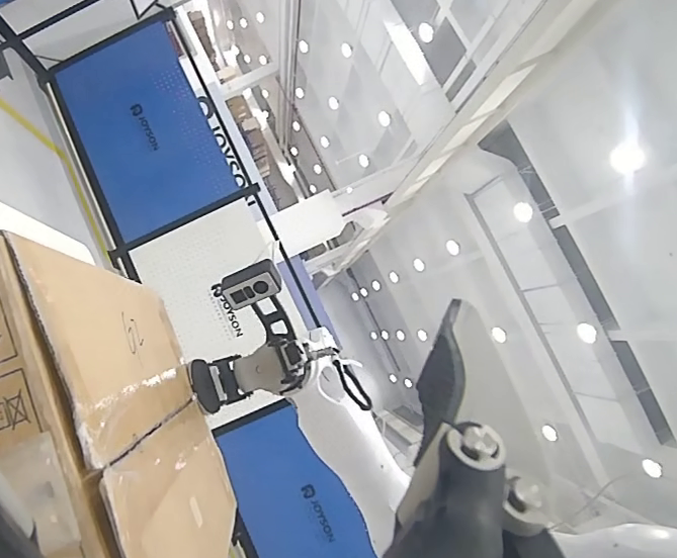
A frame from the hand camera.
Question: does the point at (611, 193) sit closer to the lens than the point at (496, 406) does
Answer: No.

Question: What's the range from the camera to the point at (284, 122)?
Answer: About 6.32 m.

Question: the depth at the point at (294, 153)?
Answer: About 6.37 m.

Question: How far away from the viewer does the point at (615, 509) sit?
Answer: About 5.86 m.

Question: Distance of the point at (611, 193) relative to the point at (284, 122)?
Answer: About 3.60 m.

